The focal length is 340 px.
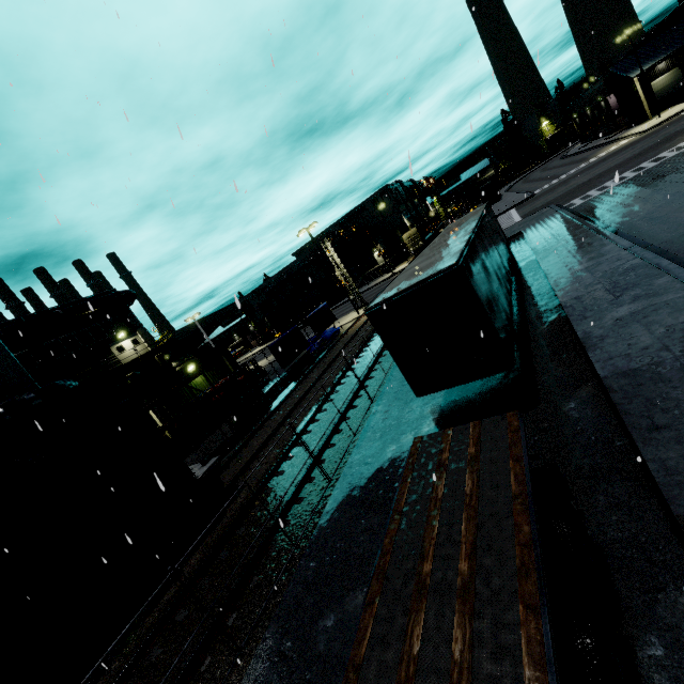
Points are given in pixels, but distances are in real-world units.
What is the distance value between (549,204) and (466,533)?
3462 centimetres

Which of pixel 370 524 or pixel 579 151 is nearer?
pixel 370 524

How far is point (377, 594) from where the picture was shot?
4.28 m

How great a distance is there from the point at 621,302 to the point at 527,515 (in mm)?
8124

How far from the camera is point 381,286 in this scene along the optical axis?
48594mm

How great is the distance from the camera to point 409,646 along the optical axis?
3.55 meters

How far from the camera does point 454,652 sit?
10.8 ft

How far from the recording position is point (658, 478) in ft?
15.7

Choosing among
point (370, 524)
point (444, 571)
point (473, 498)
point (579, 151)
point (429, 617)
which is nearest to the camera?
point (429, 617)

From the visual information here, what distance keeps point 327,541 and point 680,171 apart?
79.9ft

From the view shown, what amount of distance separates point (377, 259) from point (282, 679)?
70.1 m

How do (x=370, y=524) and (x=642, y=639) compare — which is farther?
(x=370, y=524)

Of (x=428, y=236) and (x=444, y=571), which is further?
(x=428, y=236)

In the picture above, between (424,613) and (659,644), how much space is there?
2.59m

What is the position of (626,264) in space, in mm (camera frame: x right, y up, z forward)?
(9291, 2528, 11156)

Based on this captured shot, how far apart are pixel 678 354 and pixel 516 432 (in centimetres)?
405

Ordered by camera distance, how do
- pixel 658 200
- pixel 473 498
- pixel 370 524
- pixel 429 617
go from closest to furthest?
1. pixel 429 617
2. pixel 473 498
3. pixel 370 524
4. pixel 658 200

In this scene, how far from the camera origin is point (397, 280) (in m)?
10.9

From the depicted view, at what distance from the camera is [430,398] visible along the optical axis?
38.3 feet

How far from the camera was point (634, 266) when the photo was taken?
10.7 m

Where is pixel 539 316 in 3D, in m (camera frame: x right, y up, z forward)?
(7.20, 0.92, 12.48)

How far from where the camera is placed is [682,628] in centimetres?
375

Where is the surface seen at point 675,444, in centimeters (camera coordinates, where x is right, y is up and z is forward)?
(497, -152, 509)
